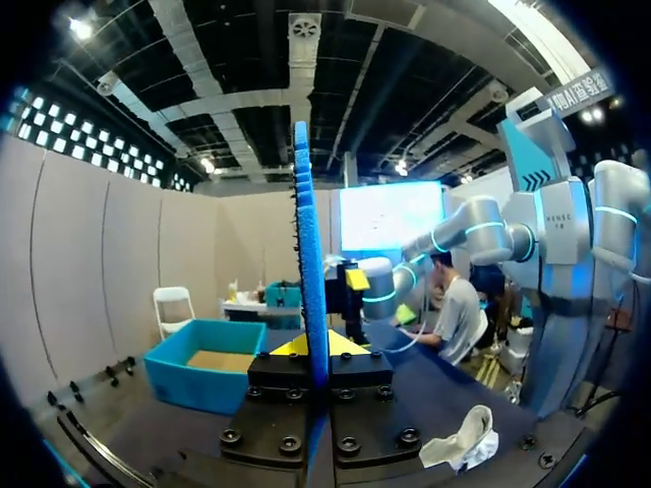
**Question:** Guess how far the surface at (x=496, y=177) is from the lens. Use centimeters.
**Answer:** Approximately 248.9 cm.

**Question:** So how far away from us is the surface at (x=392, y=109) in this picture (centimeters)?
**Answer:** I'd estimate 389.4 cm.

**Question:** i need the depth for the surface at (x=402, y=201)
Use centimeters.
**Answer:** About 194.0 cm.

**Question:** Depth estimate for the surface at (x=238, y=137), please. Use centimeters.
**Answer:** Somewhere near 481.9 cm.

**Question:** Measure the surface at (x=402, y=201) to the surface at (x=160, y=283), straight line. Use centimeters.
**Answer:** They're about 273.4 cm apart.

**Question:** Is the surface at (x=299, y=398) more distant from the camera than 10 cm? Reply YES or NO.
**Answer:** NO

